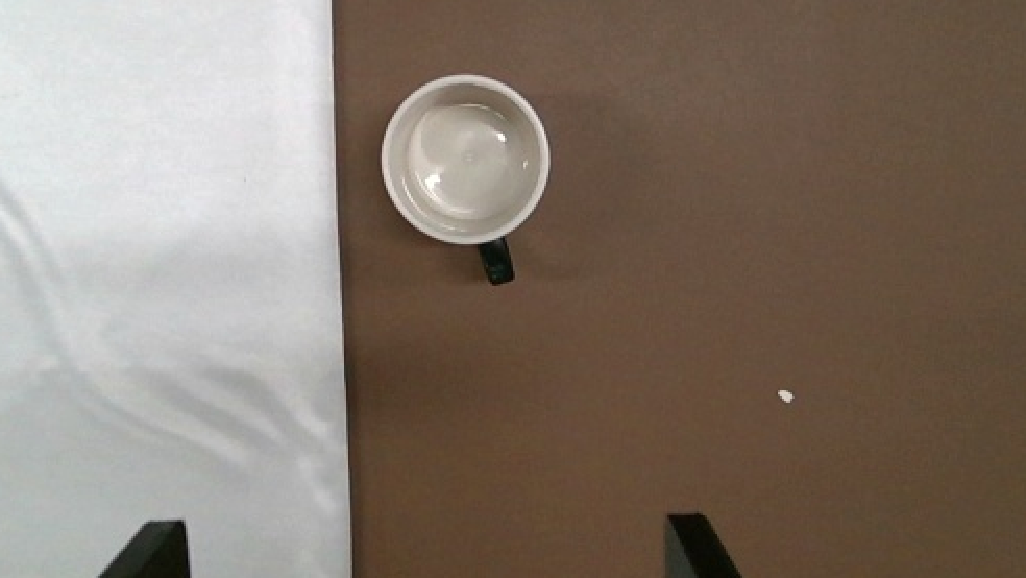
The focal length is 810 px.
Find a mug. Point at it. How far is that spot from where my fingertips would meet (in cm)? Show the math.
Where the fingertips would meet: pixel (429, 528), depth ≈ 16.4 cm
Mug: pixel (466, 153), depth ≈ 53.0 cm
Forward = object depth - fingertip depth = 53.0 - 16.4 = 36.6 cm
Right of the fingertips ≈ 0.0 cm
Down from the fingertips ≈ -11.3 cm
Straight-line distance = √(forward² + right² + down²) = √(36.6² + 0.0² + (-11.3)²) = 38.3 cm
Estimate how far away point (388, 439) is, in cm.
55.8
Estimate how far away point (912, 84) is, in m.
0.525
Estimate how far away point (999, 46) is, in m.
0.522
